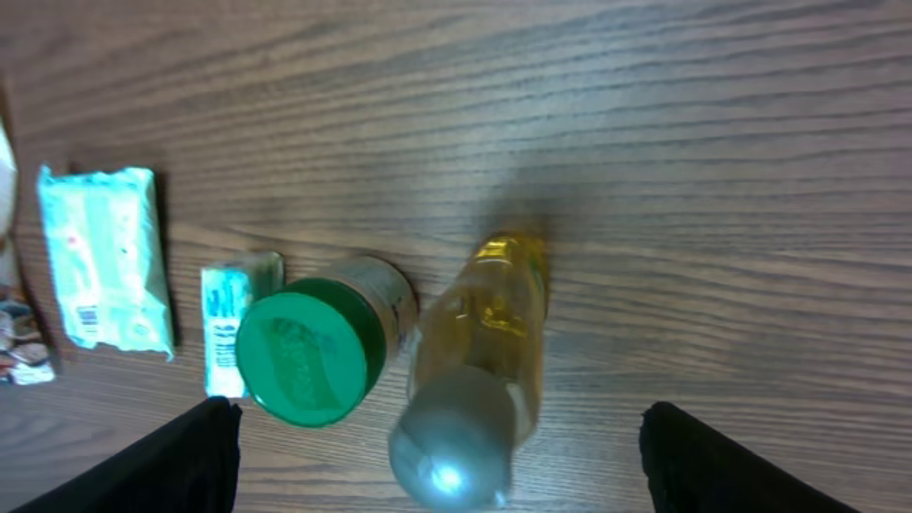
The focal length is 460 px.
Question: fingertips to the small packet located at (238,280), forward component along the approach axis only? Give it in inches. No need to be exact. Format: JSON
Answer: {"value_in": 6}

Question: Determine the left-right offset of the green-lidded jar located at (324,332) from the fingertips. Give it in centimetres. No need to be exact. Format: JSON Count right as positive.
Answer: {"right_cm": -6}

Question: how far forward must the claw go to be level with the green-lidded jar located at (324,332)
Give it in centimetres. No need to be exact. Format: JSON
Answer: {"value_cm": 10}

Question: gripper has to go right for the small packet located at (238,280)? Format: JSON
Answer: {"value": false}

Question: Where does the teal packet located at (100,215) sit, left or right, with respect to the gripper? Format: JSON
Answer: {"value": "left"}

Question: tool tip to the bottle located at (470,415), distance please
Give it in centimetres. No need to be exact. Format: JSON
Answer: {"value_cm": 2}

